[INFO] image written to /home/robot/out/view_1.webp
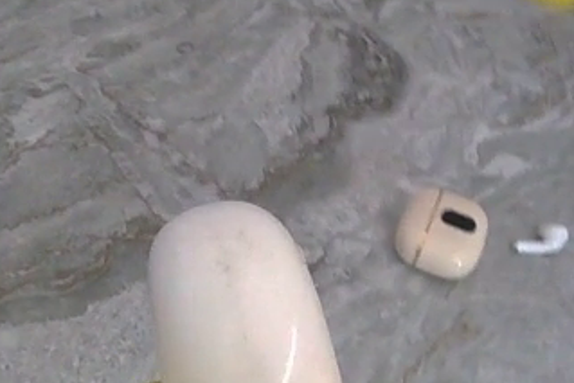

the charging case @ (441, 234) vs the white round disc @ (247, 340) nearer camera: white round disc
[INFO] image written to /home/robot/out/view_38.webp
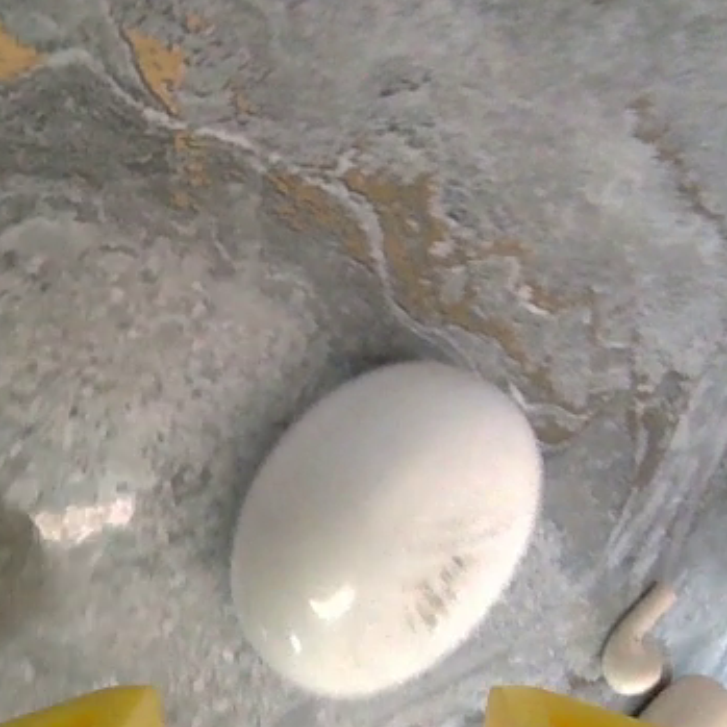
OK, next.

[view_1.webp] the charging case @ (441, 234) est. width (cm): 4.6
